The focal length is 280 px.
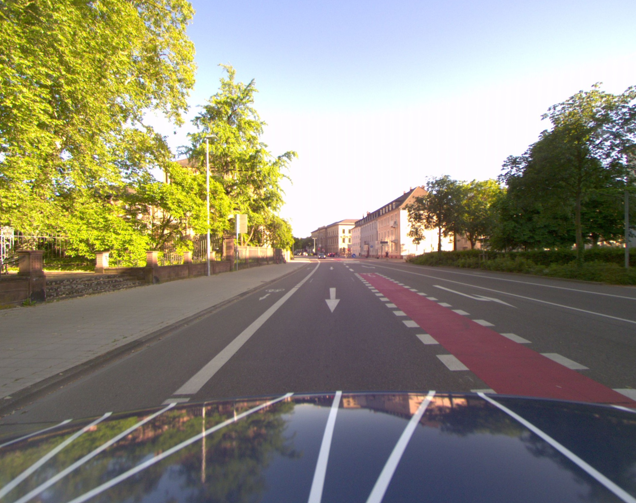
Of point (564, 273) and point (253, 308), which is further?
point (564, 273)

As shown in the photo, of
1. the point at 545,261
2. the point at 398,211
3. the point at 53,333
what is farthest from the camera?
the point at 398,211

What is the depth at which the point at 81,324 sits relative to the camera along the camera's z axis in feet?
21.9

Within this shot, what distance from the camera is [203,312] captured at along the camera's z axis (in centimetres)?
794

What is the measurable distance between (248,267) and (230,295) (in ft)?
50.2

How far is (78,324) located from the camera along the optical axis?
21.7ft

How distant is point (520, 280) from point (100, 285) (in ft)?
65.2

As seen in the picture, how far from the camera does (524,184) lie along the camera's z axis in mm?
14584

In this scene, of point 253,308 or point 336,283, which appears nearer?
point 253,308

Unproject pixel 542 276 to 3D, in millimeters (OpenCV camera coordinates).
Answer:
(13362, 1515, 15337)

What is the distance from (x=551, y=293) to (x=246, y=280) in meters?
14.5

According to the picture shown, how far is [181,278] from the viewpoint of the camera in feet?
49.7

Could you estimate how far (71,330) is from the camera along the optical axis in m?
6.17

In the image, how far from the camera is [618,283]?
1152 centimetres

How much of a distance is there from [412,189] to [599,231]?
4667 cm

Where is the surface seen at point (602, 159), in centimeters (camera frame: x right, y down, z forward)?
(1368, -440, 1219)

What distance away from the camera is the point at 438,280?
1471 cm

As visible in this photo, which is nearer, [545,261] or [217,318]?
[217,318]

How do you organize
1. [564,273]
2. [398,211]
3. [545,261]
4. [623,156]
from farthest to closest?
[398,211] → [545,261] → [564,273] → [623,156]

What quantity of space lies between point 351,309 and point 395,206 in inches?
2424

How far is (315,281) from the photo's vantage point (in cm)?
1574

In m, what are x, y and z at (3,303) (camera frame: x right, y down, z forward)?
(-7.73, 1.29, 7.47)

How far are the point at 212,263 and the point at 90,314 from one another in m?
11.3
